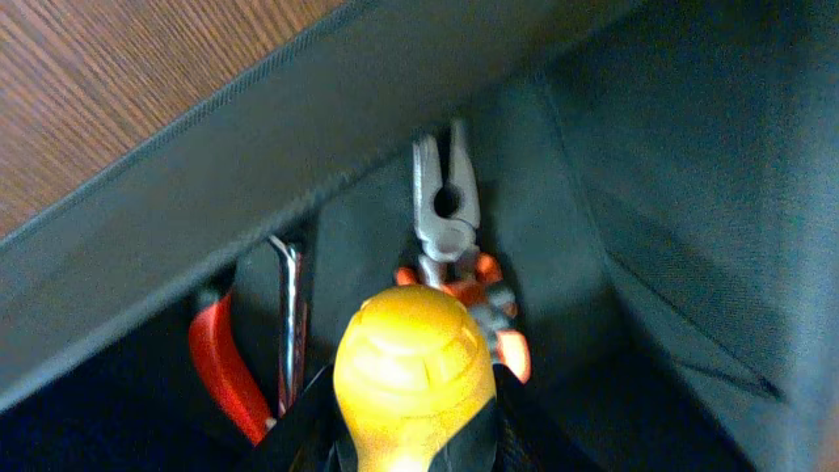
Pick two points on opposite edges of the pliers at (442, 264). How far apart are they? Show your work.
True span ≈ 3.2 cm
Edge pixels: (395, 278), (483, 253)
Span in the image = √((483 − 395)² + (278 − 253)²) = 91 px
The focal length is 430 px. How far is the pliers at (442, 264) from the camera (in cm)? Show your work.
Distance from the camera = focal length × true span ÷ span in the image = 430 × 3.2 ÷ 91 = 15.1 cm
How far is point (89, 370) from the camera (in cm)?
14.1
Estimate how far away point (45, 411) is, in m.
0.124
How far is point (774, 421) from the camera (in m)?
0.121
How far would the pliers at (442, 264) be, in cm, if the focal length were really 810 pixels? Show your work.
Distance from the camera = focal length × true span ÷ span in the image = 810 × 3.2 ÷ 91 = 28.5 cm
